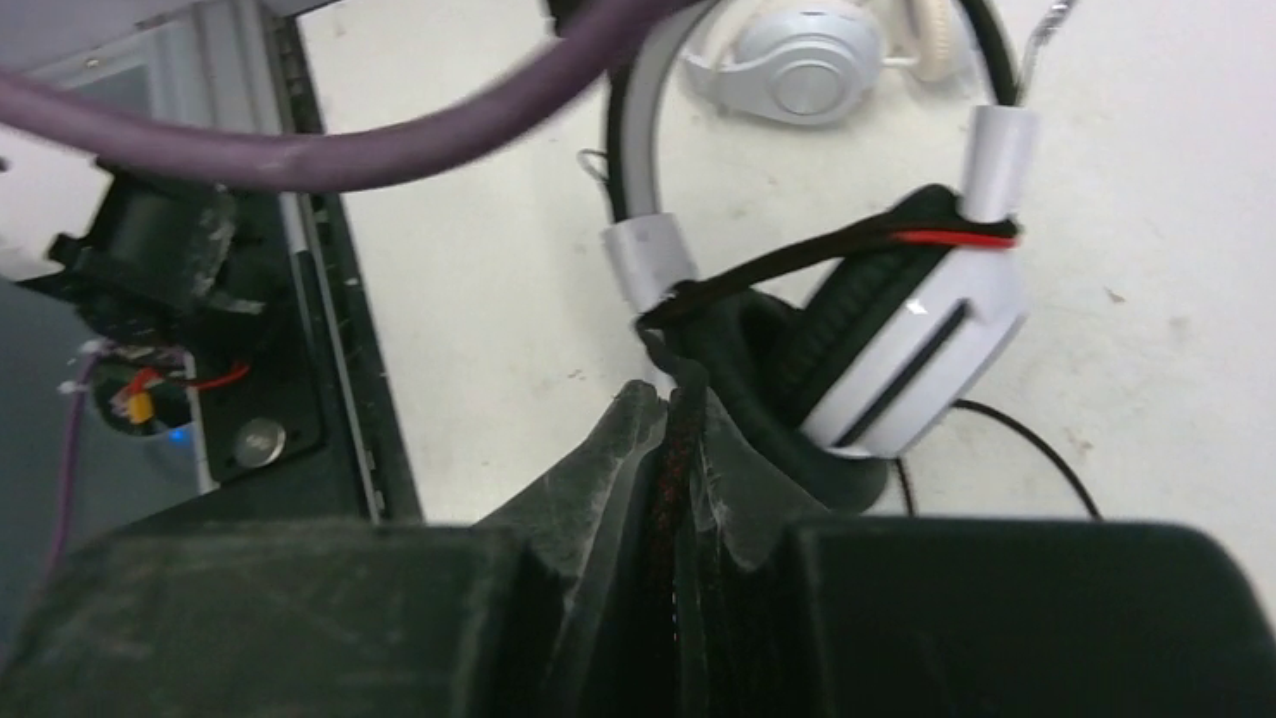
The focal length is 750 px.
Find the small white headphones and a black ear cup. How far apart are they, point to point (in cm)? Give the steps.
Small white headphones: at (790, 71), depth ≈ 45.0 cm
Black ear cup: at (730, 337), depth ≈ 26.0 cm
Gap across the image ≈ 15.8 cm
Depth gap = 45.0 - 26.0 = 19.0 cm
Total distance = sqrt(gap across the image^2 + depth gap^2) = sqrt(15.8^2 + 19.0^2) = 24.7 cm
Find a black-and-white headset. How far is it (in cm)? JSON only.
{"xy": [840, 373], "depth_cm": 23.9}
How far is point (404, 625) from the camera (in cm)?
3.1
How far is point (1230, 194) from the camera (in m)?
0.457
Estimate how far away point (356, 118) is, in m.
0.540
